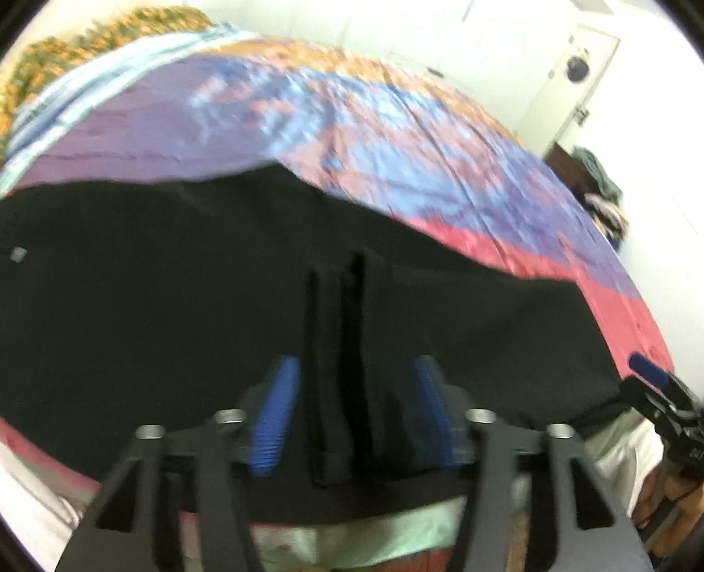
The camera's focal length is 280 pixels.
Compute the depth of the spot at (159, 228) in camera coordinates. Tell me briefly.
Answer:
Somewhere near 16.1 centimetres.
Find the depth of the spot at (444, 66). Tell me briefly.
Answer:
Close to 172.8 centimetres.
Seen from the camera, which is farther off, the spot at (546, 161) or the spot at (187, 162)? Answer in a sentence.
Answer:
The spot at (546, 161), it's more distant.
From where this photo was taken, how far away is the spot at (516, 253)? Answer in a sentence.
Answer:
I'd estimate 31.3 centimetres.
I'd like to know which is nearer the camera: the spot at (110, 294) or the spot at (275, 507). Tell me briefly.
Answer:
The spot at (275, 507).
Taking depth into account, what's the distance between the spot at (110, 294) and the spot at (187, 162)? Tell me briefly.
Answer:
Close to 17.0 centimetres.
